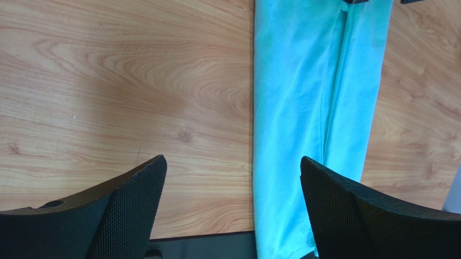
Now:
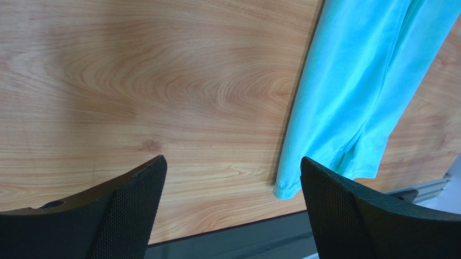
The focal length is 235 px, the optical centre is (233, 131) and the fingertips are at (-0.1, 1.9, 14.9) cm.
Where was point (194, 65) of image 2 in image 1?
[221, 75]
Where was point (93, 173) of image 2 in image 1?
[138, 154]
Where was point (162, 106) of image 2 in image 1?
[196, 104]
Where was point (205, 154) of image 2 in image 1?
[224, 151]
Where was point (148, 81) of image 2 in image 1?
[189, 84]
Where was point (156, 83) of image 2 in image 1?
[194, 86]
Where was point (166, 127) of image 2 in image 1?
[197, 122]
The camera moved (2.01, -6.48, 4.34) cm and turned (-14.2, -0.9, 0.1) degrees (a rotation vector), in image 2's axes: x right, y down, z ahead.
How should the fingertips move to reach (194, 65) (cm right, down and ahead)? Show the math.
In image 1: (221, 75)
Lens distortion: small
Without the rotation = (221, 75) rotated by (14.2, 0.9, -0.1) degrees = (224, 8)
Parallax in y = 8 − 65 = -57 px
Pixels from centre = 8 − 131 = -123 px
Depth = (focal length × move down − pixels from centre × move ahead) ÷ parallax = (235 × (-6.48) − (-123) × 4.34) ÷ (-57) = (-1522.8 − (-533.82)) ÷ (-57) = -988.98 ÷ (-57) = 17.4 cm
Right of the camera = (x − centre x) × depth ÷ focal length = (194 − 233) × 17.4 ÷ 235 = -2.9 cm
Down from the camera = (y − centre y) × depth ÷ focal length = (65 − 131) × 17.4 ÷ 235 = -4.9 cm
From the fingertips = (right, down, depth) − fingertips = (-2.9, -4.9, 17.4) − (-0.1, 1.9, 14.9) = (-2.8, -6.8, 2.5) cm
Is that point where the fingertips would close? no
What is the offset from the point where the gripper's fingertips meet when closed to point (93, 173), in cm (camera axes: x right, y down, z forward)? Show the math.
In image 1: (138, 154)
Lens distortion: small
Without the rotation = (138, 154) rotated by (14.2, 0.9, -0.1) degrees = (142, 96)
Parallax in y = 96 − 173 = -77 px
Pixels from centre = 96 − 131 = -35 px
Depth = (focal length × move down − pixels from centre × move ahead) ÷ parallax = (235 × (-6.48) − (-35) × 4.34) ÷ (-77) = (-1522.8 − (-151.9)) ÷ (-77) = -1370.9 ÷ (-77) = 17.8 cm
Right of the camera = (x − centre x) × depth ÷ focal length = (93 − 233) × 17.8 ÷ 235 = -10.6 cm
Down from the camera = (y − centre y) × depth ÷ focal length = (173 − 131) × 17.8 ÷ 235 = 3.2 cm
From the fingertips = (right, down, depth) − fingertips = (-10.6, 3.2, 17.8) − (-0.1, 1.9, 14.9) = (-10.5, 1.3, 2.9) cm
Is that point where the fingertips would close? no
